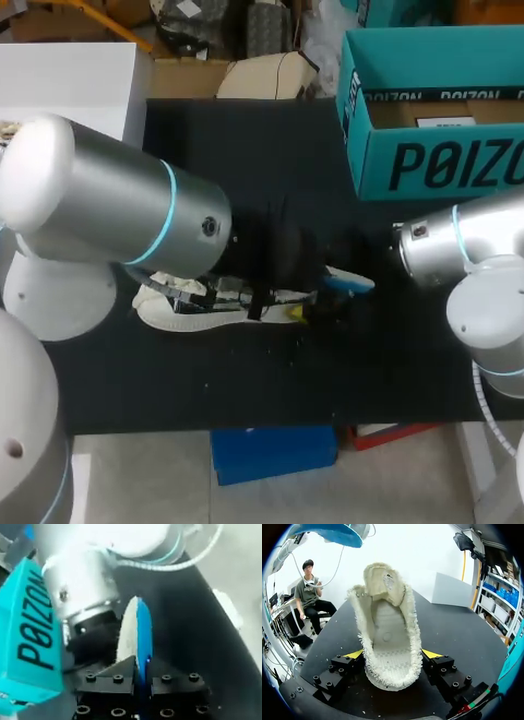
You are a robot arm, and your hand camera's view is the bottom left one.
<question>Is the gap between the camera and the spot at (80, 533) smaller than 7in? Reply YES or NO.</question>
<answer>NO.</answer>
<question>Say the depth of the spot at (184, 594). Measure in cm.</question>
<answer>35.1cm.</answer>
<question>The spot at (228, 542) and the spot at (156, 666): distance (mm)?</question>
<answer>1353mm.</answer>
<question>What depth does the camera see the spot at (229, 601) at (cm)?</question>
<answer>101.9cm.</answer>
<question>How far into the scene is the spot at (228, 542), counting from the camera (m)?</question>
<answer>1.149m.</answer>
